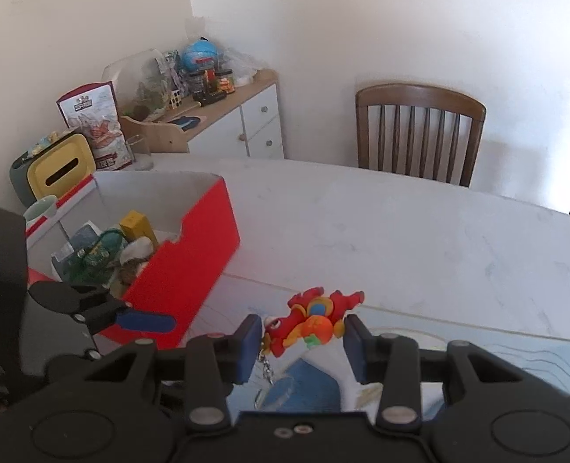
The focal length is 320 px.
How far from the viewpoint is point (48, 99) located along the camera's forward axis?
26.06 inches

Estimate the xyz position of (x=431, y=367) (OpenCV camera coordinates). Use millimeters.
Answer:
(43, 40, 84)

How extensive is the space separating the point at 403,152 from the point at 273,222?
2.682 ft

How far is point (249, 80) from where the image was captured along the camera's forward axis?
1114 mm

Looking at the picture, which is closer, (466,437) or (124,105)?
(466,437)

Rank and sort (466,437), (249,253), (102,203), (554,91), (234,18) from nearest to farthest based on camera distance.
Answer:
(466,437), (249,253), (102,203), (554,91), (234,18)

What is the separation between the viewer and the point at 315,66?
1.100 meters

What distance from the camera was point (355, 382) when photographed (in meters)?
0.281

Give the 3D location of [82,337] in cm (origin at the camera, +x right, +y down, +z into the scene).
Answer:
(-13.0, 6.6, 17.2)

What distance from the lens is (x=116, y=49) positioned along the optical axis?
0.831 metres

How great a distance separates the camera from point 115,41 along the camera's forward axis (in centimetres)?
81.7

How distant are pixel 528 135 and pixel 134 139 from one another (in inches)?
49.99

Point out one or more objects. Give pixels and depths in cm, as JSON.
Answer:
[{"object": "box", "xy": [184, 271], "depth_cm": 34.0}, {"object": "table", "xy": [399, 227], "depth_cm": 44.9}, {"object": "wooden chair", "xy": [419, 135], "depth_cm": 106.0}, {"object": "toy dragon", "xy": [311, 319], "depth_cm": 13.9}]

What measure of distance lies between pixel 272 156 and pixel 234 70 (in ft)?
1.226

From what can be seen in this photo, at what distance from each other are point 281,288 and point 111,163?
0.585 m

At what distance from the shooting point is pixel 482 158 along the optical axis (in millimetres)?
1063

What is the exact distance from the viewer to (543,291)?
0.319 m
